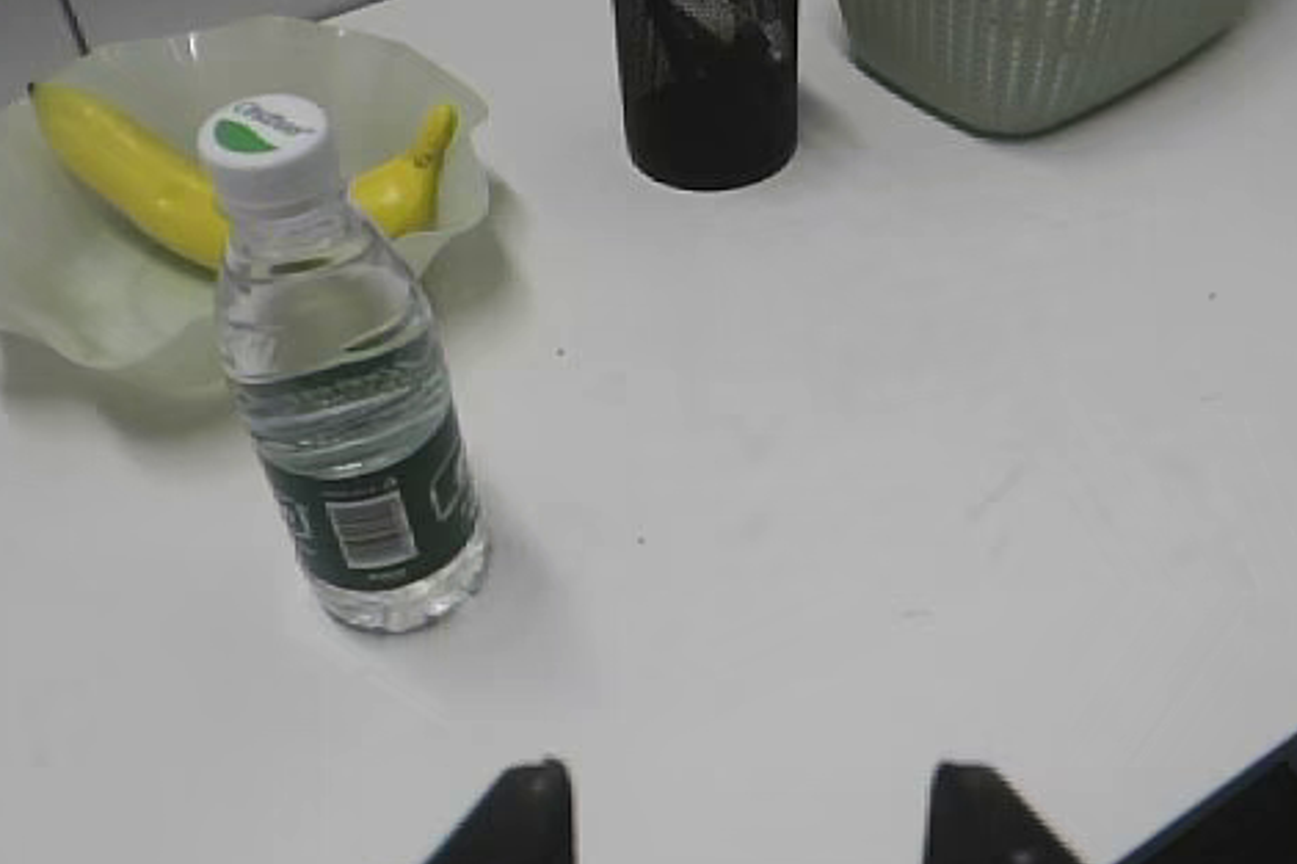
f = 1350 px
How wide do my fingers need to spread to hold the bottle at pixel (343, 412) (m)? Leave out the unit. 0.055
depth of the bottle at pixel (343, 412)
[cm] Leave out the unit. 36.4
